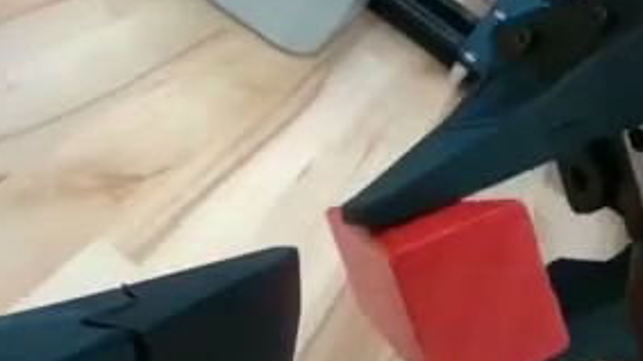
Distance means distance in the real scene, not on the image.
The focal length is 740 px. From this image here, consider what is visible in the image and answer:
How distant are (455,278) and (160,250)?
22.1 cm

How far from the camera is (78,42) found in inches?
15.48

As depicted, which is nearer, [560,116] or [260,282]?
[260,282]

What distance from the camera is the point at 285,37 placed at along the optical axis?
18.41 inches

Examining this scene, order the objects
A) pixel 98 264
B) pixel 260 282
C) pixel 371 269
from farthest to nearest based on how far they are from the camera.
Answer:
pixel 98 264 → pixel 371 269 → pixel 260 282

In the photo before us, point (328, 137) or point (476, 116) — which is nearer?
point (476, 116)

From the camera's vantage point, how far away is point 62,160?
33.6cm

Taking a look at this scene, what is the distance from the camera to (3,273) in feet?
0.941

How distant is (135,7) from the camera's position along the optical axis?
0.436 metres

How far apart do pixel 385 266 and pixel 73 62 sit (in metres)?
0.295

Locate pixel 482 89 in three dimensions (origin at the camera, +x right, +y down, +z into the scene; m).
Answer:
(0.040, -0.022, 0.178)

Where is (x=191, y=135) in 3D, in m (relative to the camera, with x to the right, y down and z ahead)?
(-0.065, -0.024, 0.385)

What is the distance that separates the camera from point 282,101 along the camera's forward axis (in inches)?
17.32

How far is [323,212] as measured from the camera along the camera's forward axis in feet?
1.278

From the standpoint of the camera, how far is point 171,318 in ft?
0.238

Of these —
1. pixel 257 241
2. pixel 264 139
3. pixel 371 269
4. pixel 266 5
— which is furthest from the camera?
pixel 266 5

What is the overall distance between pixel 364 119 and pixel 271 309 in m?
0.382

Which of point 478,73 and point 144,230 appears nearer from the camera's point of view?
point 144,230

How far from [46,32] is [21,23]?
0.012 m

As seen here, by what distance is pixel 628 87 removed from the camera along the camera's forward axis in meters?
0.147

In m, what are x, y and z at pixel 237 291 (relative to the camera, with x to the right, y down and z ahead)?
(-0.009, 0.013, 0.087)

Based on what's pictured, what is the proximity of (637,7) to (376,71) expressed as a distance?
0.371 m
